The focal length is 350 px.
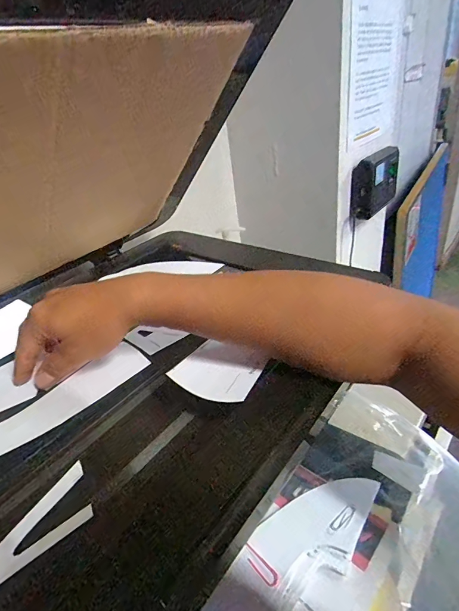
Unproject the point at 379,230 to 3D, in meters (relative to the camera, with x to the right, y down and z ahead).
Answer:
(0.384, -0.192, 0.909)

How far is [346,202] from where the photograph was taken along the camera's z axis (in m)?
0.732

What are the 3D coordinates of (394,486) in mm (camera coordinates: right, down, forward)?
(162, 178, 347)

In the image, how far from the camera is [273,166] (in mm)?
738

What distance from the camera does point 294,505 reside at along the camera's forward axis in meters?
0.347

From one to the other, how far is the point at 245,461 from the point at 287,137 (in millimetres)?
599

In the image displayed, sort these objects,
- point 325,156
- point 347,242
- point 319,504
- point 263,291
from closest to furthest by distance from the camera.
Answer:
point 263,291, point 319,504, point 325,156, point 347,242

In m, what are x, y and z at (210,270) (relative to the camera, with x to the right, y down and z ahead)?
(-0.026, -0.048, 0.485)

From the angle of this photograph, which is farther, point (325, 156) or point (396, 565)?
point (325, 156)

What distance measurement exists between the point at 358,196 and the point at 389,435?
506 mm

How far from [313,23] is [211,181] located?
34.0 centimetres

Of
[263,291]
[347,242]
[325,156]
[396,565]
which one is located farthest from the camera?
[347,242]

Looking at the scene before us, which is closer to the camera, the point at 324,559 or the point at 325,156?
the point at 324,559

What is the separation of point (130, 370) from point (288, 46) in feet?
1.969

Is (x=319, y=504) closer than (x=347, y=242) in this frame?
Yes

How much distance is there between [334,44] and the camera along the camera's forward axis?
56.0 centimetres

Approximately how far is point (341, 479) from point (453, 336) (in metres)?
0.201

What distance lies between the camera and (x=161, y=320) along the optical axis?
0.285m

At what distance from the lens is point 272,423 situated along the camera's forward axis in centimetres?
32.3

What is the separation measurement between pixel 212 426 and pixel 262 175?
1.970 ft

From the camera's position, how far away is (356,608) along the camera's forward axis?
27.5 cm

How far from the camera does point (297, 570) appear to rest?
0.297 metres

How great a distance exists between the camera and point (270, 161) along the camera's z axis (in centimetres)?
73.5
